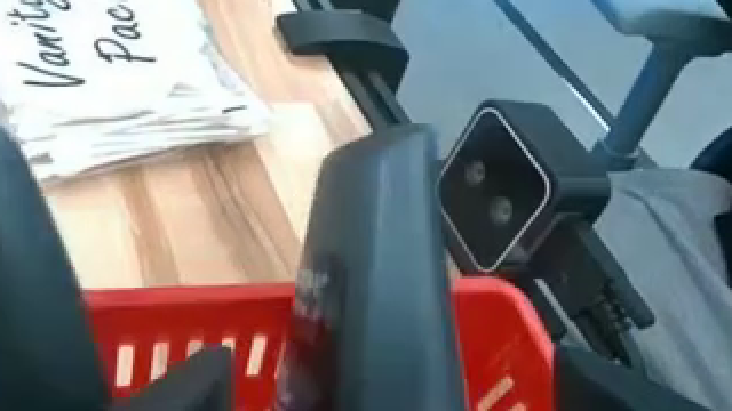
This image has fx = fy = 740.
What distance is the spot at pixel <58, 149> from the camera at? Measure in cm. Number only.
23.4
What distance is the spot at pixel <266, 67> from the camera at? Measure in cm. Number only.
31.9
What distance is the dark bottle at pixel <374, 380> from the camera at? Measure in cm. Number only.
9.4
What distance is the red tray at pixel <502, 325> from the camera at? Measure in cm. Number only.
17.1
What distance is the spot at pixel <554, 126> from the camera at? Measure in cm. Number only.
24.9
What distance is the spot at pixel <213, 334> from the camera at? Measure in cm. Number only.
15.6
